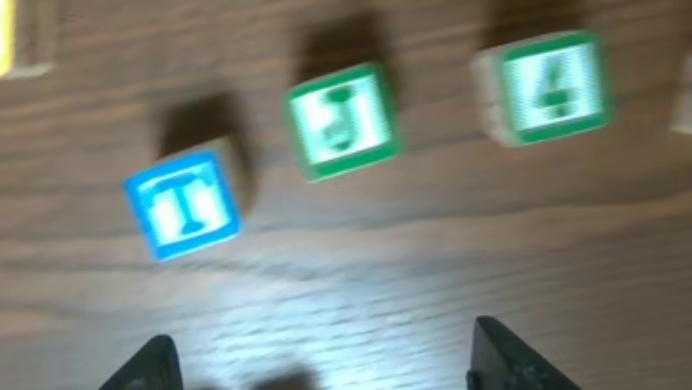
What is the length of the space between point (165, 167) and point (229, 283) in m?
0.061

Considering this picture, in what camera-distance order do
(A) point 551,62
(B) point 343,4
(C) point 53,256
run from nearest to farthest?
(A) point 551,62
(B) point 343,4
(C) point 53,256

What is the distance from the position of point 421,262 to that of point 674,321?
100 mm

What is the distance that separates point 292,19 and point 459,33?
2.33 inches

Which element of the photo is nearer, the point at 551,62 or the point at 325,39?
the point at 551,62

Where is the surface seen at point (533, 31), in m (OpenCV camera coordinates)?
(0.065, -0.057, 0.207)

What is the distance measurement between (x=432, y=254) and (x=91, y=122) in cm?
13.8

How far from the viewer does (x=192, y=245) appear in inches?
7.63

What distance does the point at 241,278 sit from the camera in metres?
0.229

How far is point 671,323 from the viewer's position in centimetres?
23.4

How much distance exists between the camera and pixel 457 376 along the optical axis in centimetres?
23.9

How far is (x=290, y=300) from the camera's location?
23.1cm

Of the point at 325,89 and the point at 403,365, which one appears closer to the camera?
the point at 325,89

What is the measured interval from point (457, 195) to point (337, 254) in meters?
0.050

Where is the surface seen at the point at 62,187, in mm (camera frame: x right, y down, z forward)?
(-109, -3, 219)

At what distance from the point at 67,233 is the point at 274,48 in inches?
4.26

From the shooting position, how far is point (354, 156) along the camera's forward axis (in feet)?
0.613

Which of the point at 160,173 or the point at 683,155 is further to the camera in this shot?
the point at 683,155

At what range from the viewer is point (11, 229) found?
0.223 metres

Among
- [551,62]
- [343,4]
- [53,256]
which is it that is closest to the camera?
[551,62]

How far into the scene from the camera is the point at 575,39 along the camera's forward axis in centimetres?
17.9

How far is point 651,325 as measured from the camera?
0.768 ft

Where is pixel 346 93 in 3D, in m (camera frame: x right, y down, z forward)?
(0.000, -0.032, 0.182)
